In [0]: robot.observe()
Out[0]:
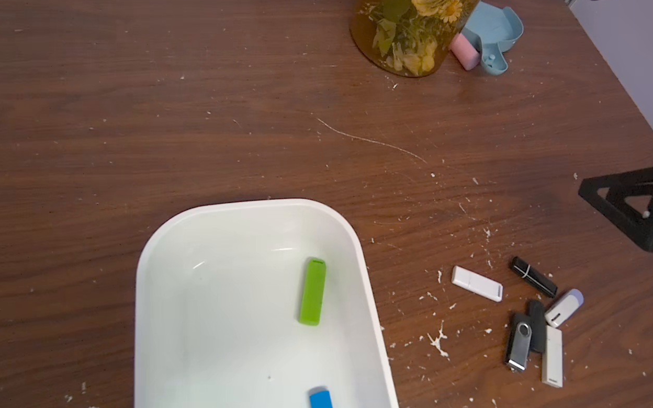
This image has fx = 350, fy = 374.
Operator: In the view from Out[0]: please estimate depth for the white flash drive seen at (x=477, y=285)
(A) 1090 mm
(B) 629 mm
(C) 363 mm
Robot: C
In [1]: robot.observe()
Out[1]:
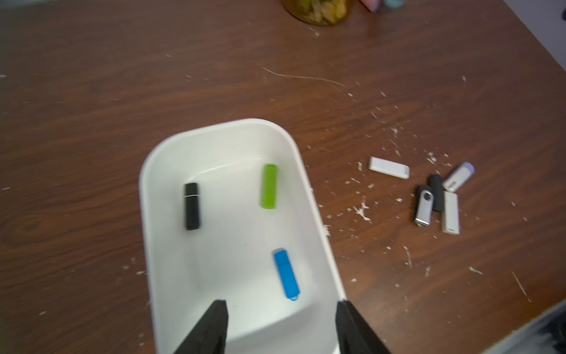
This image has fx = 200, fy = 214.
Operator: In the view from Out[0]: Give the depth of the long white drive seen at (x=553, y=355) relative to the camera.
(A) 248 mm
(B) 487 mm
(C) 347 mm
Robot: C
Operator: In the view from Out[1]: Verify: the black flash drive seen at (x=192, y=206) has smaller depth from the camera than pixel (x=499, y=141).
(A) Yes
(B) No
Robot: A
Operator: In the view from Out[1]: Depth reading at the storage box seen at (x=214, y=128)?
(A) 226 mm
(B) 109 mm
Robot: A
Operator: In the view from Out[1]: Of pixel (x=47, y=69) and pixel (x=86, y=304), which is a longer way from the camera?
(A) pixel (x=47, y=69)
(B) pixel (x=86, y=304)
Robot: A
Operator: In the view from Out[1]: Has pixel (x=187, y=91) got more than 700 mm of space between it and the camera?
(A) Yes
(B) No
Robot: B
